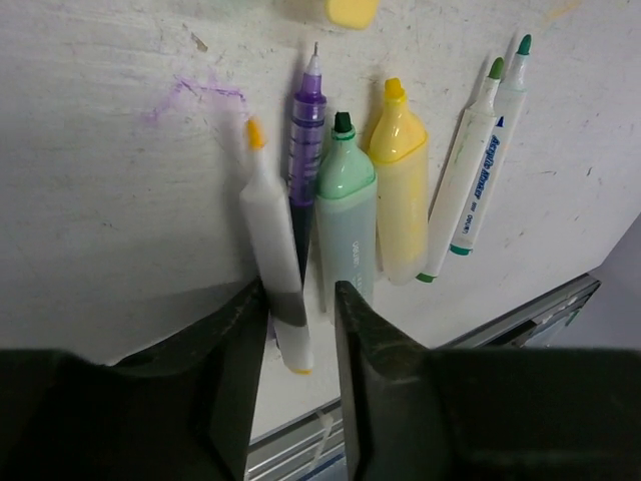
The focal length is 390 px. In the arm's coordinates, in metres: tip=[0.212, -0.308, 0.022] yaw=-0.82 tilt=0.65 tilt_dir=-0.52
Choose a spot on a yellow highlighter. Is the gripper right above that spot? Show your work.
Yellow highlighter: at (344, 17)
Going straight down, the gripper lands at: (298, 288)
Gap right in the image ≈ 0.009 m
Gap up in the image ≈ 0.092 m
Image right, in the arm's axes = (cos(yaw), sin(yaw)) = (cos(-0.82), sin(-0.82)) = (0.682, -0.731)
Image up, in the arm's axes = (-sin(yaw), cos(yaw)) = (0.731, 0.682)
Move = gap right × image right + gap up × image up = 0.009 × (0.682, -0.731) + 0.092 × (0.731, 0.682) = (0.073, 0.056) m
Target = tip + move = (0.212, -0.308) + (0.073, 0.056) = (0.285, -0.252) m
Distance to move = √(0.073² + 0.056²) = 0.092 m
Lined up (within 0.02 m)? 0.092 ≥ 0.02, so no
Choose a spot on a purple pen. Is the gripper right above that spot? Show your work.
Purple pen: at (307, 117)
Going straight down, the gripper lands at: (298, 288)
Gap right in the image ≈ 0.005 m
Gap up in the image ≈ 0.066 m
Image right, in the arm's axes = (cos(yaw), sin(yaw)) = (cos(-0.82), sin(-0.82)) = (0.682, -0.731)
Image up, in the arm's axes = (-sin(yaw), cos(yaw)) = (0.731, 0.682)
Move = gap right × image right + gap up × image up = 0.005 × (0.682, -0.731) + 0.066 × (0.731, 0.682) = (0.052, 0.041) m
Target = tip + move = (0.212, -0.308) + (0.052, 0.041) = (0.264, -0.267) m
Distance to move = √(0.052² + 0.041²) = 0.066 m
Lined up (within 0.02 m)? 0.066 ≥ 0.02, so no
